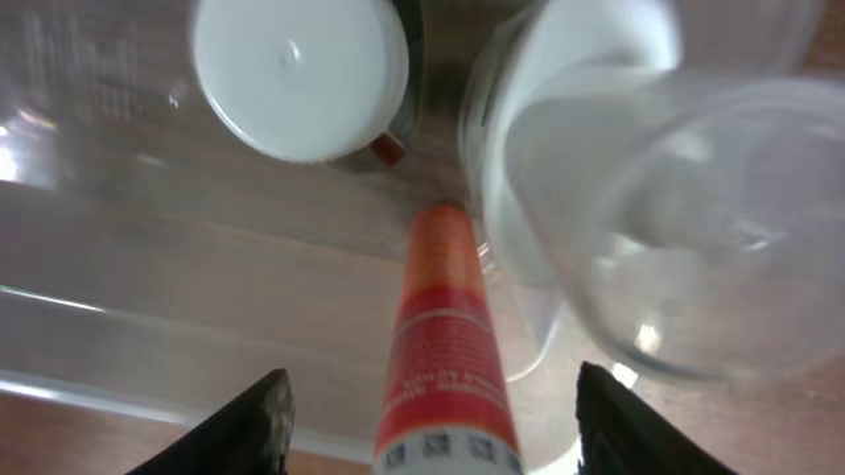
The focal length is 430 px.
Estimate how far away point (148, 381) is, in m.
0.233
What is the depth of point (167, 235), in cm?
20.0
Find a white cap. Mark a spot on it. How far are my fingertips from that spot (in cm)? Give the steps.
Where the fingertips would meet: at (417, 393), depth ≈ 9.5 cm
White cap: at (300, 60), depth ≈ 6.0 cm
Forward = object depth - fingertip depth = 6.0 - 9.5 = -3.5 cm
Right of the fingertips ≈ -1.7 cm
Down from the fingertips ≈ -6.0 cm
Straight-line distance = √(forward² + right² + down²) = √((-3.5)² + (-1.7)² + (-6.0)²) = 7.2 cm
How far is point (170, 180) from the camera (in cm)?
19.0
